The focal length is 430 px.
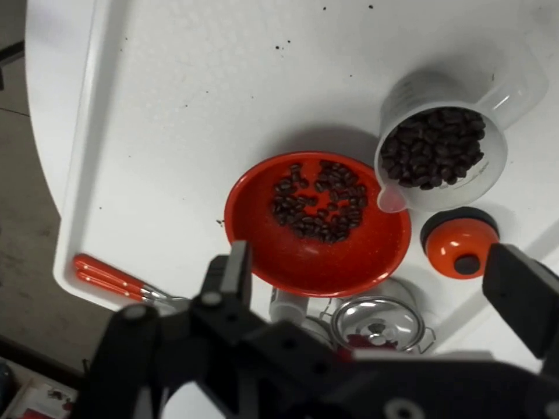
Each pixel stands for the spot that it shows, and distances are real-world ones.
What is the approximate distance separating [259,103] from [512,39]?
201 mm

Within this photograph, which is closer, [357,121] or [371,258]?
[357,121]

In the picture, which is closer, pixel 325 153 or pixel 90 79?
pixel 325 153

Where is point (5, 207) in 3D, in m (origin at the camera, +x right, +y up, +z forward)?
(-1.010, 0.007, 1.594)

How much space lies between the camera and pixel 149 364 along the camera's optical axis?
91 millimetres

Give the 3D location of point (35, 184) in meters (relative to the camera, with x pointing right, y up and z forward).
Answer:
(-0.851, 0.089, 1.508)

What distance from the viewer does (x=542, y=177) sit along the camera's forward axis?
0.367m

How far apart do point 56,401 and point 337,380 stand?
91.52 inches

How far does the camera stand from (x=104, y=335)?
0.100 metres

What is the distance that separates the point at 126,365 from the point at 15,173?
166.2 cm

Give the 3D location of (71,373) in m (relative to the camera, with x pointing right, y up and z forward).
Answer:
(-1.062, -0.838, 2.198)

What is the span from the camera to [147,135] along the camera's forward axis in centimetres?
41.5

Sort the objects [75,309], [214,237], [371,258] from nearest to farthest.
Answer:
[371,258]
[214,237]
[75,309]

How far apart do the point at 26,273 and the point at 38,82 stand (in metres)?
1.668

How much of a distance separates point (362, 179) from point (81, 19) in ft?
0.913

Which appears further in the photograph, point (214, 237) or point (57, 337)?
point (57, 337)

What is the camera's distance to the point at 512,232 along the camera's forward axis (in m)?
0.405

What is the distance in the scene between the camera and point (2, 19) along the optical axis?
111.9 cm

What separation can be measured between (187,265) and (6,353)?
2146 mm

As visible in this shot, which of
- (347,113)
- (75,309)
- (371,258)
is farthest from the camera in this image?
(75,309)

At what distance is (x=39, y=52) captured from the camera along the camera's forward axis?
0.388m

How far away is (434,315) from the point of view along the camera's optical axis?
49.0 centimetres

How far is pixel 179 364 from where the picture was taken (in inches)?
4.36
